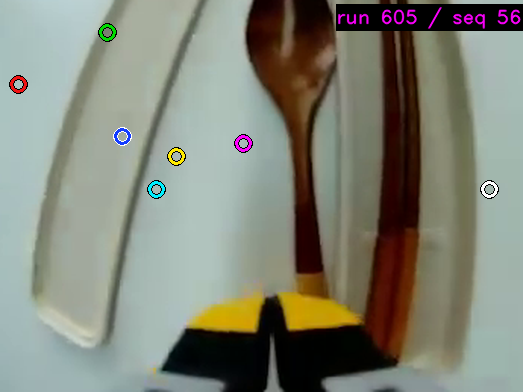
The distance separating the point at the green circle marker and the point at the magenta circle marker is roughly 10.7cm.
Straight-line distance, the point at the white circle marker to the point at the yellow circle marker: 14.2cm.
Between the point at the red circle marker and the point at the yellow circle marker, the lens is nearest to the point at the yellow circle marker.
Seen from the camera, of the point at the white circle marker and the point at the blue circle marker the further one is the point at the blue circle marker.
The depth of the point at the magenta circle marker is 13.3cm.
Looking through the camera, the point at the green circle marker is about 14.7cm away.
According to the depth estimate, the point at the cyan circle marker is 13.7cm from the camera.
